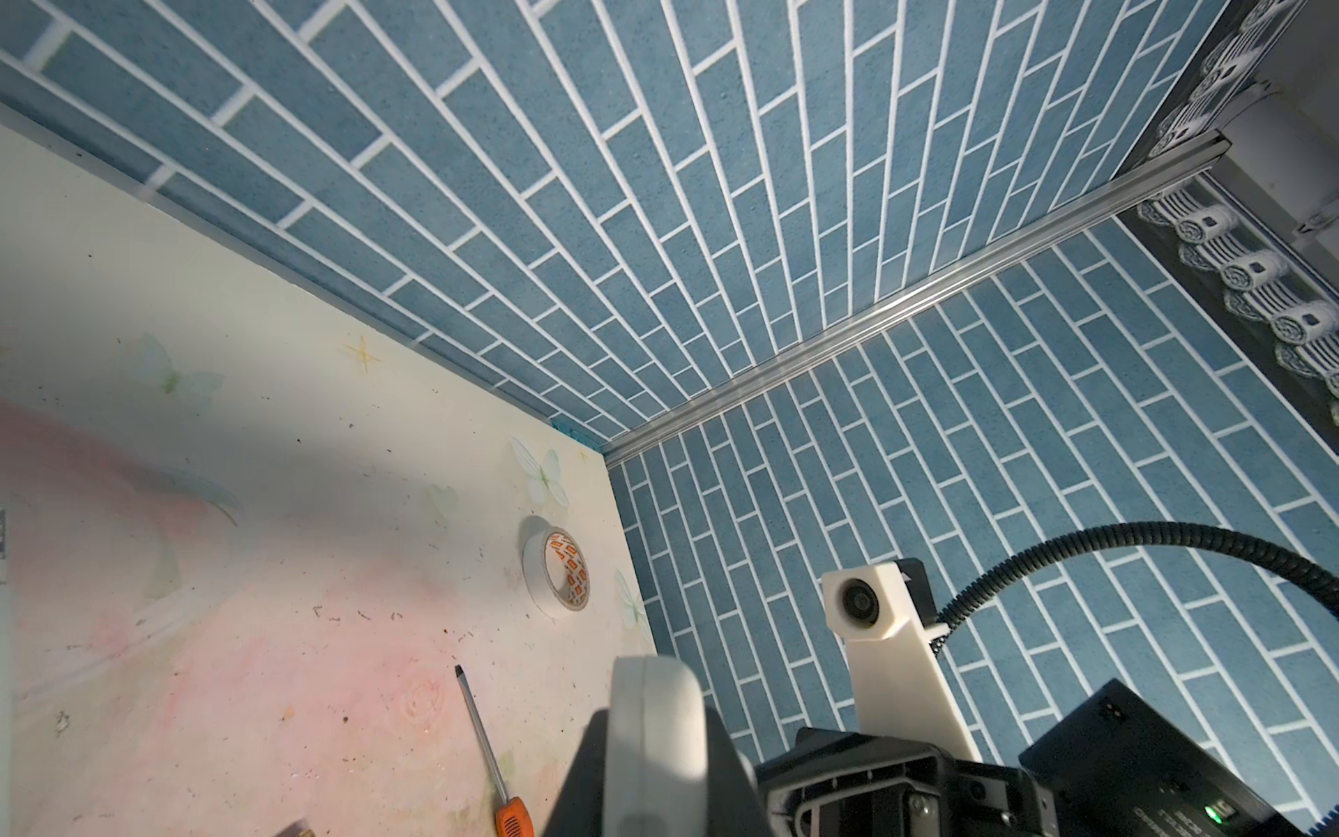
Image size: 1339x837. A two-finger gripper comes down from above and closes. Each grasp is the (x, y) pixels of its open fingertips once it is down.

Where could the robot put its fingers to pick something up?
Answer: [[531, 527], [540, 612]]

